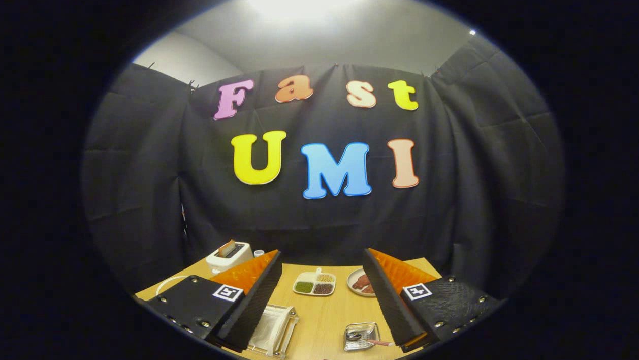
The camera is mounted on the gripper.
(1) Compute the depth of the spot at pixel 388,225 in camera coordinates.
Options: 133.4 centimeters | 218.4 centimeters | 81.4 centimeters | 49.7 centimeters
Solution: 81.4 centimeters
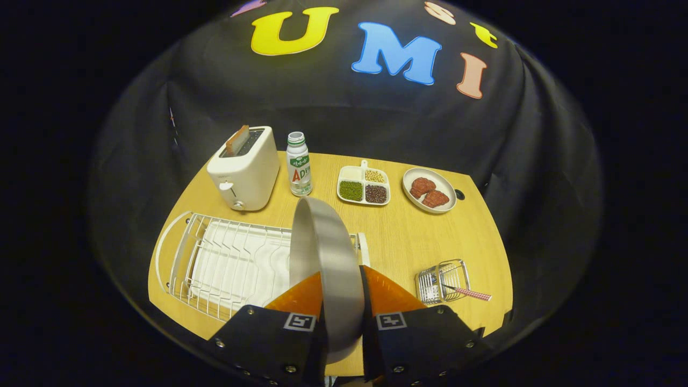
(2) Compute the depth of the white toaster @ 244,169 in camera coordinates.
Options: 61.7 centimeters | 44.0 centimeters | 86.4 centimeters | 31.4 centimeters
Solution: 31.4 centimeters
